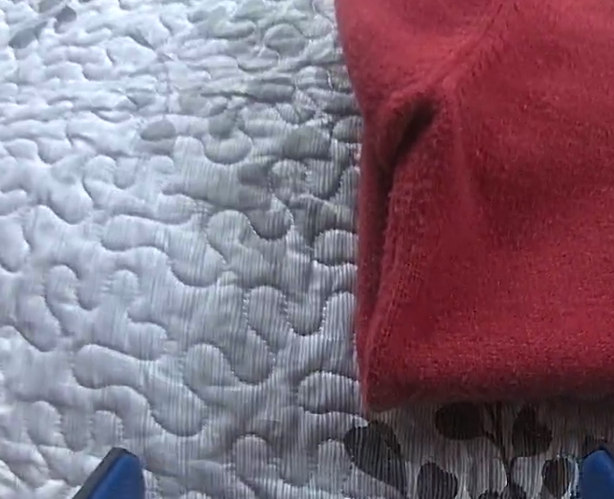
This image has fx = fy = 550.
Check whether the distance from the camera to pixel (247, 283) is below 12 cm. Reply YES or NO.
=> NO.
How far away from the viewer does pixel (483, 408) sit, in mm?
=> 212 mm.
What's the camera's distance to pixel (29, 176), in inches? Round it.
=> 11 in.
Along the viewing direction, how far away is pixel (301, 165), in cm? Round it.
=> 26 cm.
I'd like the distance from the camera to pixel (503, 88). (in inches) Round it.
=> 8 in.
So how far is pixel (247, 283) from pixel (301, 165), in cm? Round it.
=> 6 cm.
